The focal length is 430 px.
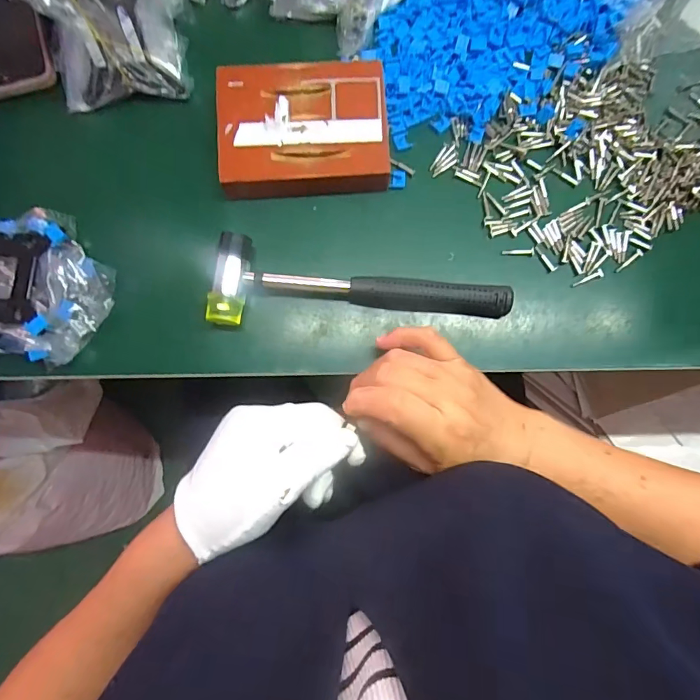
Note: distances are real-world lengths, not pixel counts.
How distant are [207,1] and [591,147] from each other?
1.218ft

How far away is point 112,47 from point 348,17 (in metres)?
0.200

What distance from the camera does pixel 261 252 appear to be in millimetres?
367

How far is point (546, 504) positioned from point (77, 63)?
48.8 centimetres

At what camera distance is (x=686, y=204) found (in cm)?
36.6

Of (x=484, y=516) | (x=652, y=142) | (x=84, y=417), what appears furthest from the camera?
(x=84, y=417)

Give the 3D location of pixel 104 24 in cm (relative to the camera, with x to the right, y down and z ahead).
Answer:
(-19.6, -26.0, 33.9)

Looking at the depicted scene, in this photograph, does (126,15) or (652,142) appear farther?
(652,142)

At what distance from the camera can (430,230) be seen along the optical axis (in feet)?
1.217

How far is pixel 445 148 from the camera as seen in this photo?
1.232ft

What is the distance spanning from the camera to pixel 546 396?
32.17 inches

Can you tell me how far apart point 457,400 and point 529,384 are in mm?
612

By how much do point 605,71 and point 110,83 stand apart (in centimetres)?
43.5

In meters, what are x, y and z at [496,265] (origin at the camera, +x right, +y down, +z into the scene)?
(0.125, -0.072, 0.364)

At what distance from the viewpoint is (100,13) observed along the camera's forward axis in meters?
0.333

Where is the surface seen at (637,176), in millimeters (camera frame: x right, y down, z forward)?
(250, -151, 369)

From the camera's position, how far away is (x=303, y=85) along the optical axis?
1.156 ft

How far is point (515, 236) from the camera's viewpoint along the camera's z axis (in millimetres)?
366

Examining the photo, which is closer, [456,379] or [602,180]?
[456,379]

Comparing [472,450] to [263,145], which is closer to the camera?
[472,450]

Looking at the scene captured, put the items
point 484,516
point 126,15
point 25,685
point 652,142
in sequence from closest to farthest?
1. point 484,516
2. point 25,685
3. point 126,15
4. point 652,142

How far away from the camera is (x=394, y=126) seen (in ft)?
1.235

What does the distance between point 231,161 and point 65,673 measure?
0.368m
